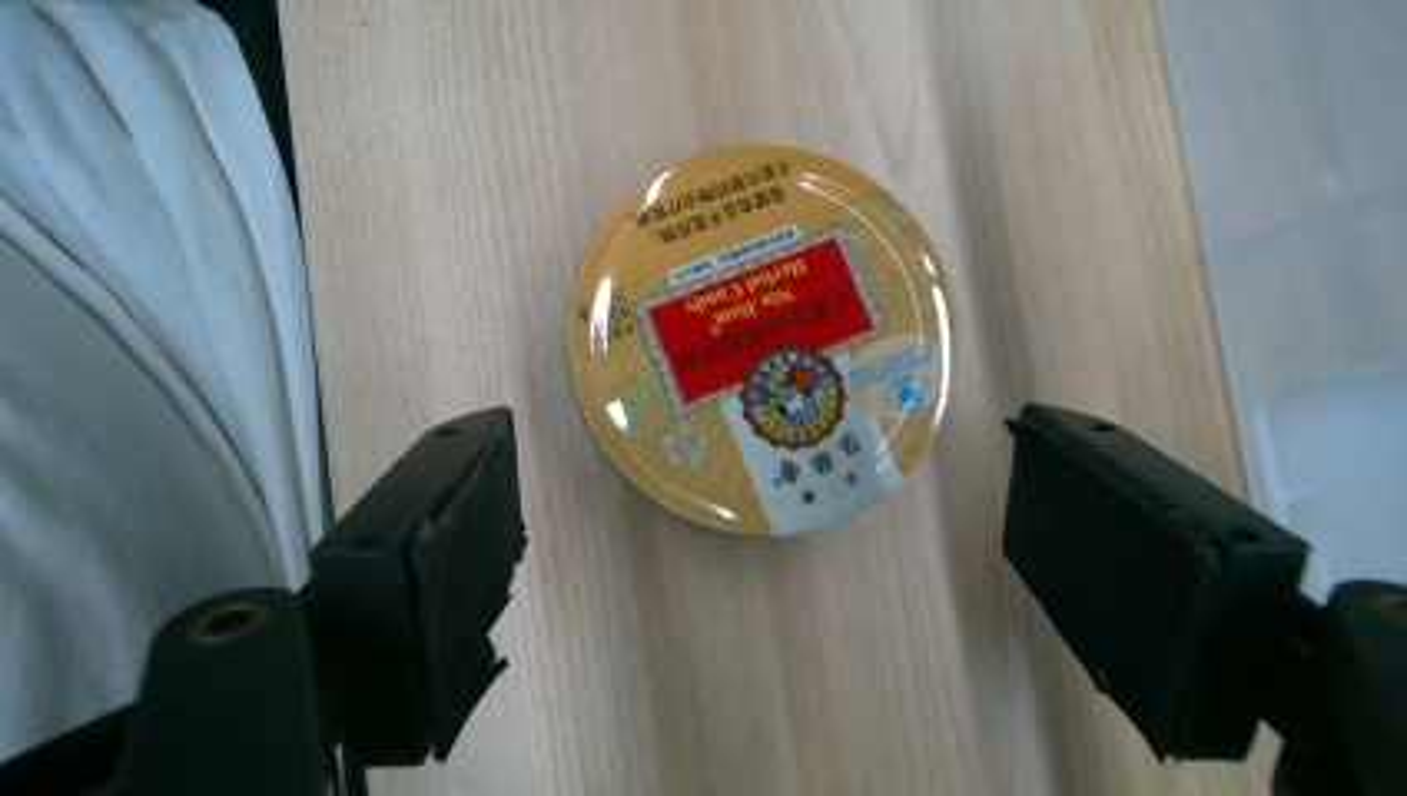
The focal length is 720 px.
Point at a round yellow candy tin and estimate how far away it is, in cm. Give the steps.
Pixel: (758, 336)
Endpoints: (759, 147), (759, 535)
Apparent span = 535 - 147 = 388 px
True span ≈ 6.7 cm
Depth = focal length * true span / apparent span = 720 * 6.7 / 388 = 12.4 cm
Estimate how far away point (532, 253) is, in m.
0.15
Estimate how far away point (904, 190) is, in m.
0.15
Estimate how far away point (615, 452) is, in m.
0.12
